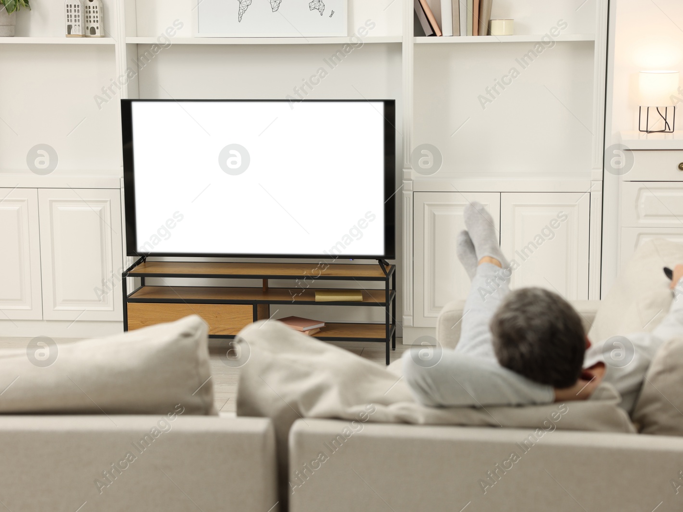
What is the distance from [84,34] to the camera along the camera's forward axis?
3.57m

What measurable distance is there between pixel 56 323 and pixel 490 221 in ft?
8.56

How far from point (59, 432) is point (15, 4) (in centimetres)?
316

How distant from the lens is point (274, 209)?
3419mm

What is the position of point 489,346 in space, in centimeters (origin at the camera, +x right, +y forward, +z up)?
(34, 160, -21)

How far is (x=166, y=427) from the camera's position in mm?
1138

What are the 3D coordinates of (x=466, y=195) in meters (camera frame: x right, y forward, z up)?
(0.62, 3.42, 0.30)

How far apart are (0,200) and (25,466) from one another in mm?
2823

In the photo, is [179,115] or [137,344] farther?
[179,115]

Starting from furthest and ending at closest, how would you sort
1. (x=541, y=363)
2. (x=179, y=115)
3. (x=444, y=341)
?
1. (x=179, y=115)
2. (x=444, y=341)
3. (x=541, y=363)

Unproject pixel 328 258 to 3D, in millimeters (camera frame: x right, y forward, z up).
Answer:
(-69, 3542, -15)

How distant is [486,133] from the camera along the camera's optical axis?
12.0ft

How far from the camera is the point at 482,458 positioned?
3.60 ft

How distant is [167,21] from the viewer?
366 centimetres

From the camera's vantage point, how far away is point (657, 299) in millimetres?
1700

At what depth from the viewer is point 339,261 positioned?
11.7 feet

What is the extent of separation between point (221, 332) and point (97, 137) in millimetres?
1323

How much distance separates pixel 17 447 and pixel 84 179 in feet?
8.63

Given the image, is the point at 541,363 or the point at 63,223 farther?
the point at 63,223

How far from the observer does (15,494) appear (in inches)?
45.0

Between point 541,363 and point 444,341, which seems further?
point 444,341

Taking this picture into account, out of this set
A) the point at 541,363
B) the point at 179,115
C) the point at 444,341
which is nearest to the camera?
the point at 541,363

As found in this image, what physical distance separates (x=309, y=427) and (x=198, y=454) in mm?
188
